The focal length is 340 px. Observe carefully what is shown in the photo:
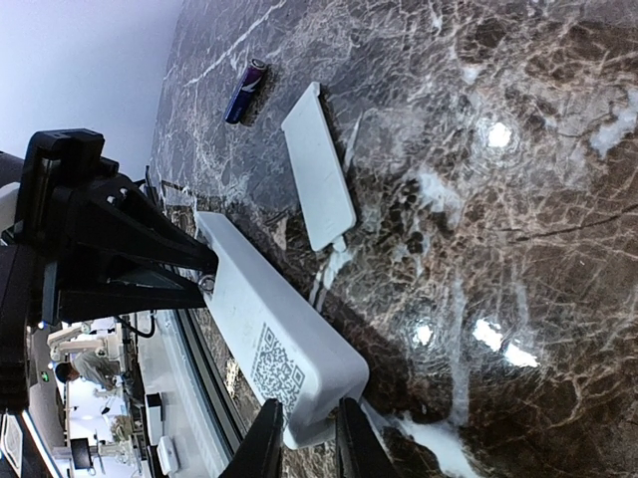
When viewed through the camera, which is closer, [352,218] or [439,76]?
[439,76]

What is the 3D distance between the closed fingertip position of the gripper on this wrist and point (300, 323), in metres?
0.029

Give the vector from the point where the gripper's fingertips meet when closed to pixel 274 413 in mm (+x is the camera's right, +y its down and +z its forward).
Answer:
(-10, -6, -12)

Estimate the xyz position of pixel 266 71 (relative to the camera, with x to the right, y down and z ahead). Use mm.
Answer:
(-23, -90, 166)

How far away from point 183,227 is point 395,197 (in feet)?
0.864

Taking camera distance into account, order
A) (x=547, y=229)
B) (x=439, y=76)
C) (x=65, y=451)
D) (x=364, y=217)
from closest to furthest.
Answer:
(x=547, y=229)
(x=439, y=76)
(x=364, y=217)
(x=65, y=451)

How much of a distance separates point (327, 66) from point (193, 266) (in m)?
0.109

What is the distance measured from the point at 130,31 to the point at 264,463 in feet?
2.350

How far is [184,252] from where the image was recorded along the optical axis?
154 mm

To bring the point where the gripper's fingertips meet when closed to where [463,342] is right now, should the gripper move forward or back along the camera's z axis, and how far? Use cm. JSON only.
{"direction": "back", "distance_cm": 2.1}

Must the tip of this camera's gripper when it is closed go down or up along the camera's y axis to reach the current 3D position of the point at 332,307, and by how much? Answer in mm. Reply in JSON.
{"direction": "up", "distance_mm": 29}

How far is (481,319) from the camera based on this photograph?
68mm

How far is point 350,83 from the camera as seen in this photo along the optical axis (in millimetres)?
108

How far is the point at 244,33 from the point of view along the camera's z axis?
200mm

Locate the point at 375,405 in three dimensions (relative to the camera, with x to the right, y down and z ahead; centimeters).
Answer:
(2.0, 5.1, 9.6)

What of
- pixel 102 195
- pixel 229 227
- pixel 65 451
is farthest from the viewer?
pixel 65 451

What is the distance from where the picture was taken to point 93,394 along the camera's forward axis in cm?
261.3

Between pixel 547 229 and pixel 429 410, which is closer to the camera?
pixel 547 229

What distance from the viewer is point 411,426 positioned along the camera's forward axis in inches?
3.26

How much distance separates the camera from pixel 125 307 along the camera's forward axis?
14.6cm

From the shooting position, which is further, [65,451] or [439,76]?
[65,451]

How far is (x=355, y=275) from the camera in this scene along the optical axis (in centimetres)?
10.6

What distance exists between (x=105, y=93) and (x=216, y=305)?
0.624 m

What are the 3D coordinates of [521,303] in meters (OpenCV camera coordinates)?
(0.044, 0.013, 0.061)

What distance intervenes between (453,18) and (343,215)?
6.7cm

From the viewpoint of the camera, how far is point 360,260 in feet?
0.341
